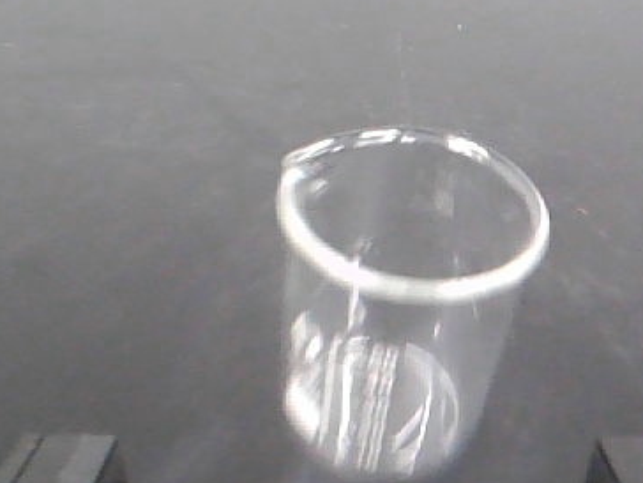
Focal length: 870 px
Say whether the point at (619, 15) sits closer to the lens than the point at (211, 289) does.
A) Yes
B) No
B
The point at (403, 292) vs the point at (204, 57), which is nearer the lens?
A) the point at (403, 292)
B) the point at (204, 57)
A
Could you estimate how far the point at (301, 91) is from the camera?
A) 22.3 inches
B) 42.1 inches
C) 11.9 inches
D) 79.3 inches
C
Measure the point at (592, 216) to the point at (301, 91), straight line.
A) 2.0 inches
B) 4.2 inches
B
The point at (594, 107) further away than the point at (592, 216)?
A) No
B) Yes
B
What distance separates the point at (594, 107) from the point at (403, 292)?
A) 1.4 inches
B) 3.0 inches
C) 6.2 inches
C
